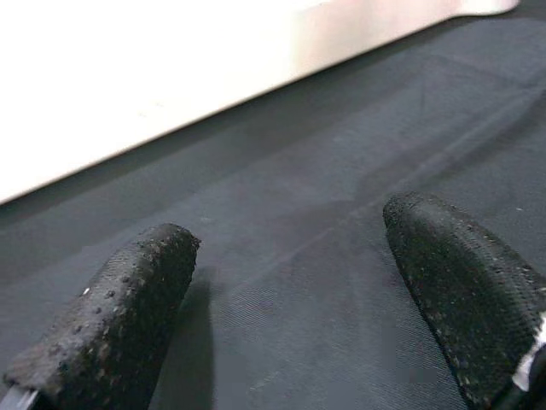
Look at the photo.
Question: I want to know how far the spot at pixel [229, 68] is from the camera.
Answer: I'd estimate 16.6 cm.

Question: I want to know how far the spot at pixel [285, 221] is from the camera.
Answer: I'd estimate 13.0 cm.

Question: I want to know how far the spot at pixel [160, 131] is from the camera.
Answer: I'd estimate 16.8 cm.

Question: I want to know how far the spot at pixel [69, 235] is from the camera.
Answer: I'd estimate 13.6 cm.

